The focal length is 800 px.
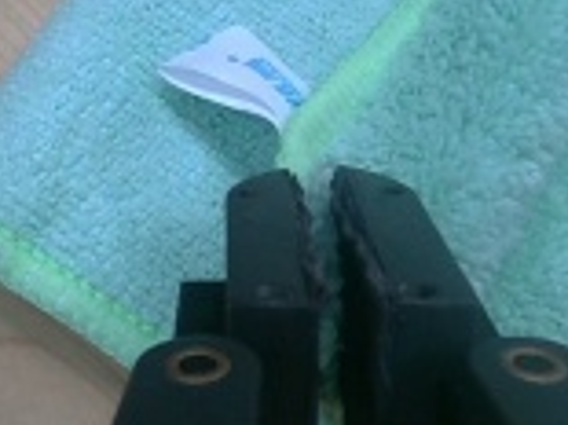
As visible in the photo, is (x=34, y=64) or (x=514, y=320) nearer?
(x=514, y=320)

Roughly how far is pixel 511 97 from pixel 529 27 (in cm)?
1.5

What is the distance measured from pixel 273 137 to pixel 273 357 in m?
0.063

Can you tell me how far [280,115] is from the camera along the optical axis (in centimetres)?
13.0

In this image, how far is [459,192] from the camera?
121mm

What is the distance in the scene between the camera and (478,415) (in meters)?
0.068

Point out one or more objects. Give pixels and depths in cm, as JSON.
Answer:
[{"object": "small white label", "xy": [240, 78], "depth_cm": 13.6}]

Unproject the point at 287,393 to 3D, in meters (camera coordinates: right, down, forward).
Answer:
(0.000, 0.017, 0.077)

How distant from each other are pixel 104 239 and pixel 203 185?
1.8 centimetres

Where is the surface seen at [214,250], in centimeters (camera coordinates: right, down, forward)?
(-1.1, 0.6, 12.5)

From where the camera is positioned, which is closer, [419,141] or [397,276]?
[397,276]

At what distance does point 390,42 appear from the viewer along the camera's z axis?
0.136 m

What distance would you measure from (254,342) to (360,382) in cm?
1.4

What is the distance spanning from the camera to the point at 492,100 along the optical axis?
5.04 inches

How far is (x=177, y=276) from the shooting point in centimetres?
12.2

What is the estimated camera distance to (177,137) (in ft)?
0.441

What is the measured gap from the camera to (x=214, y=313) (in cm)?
8.6

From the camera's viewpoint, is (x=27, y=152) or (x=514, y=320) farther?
(x=27, y=152)
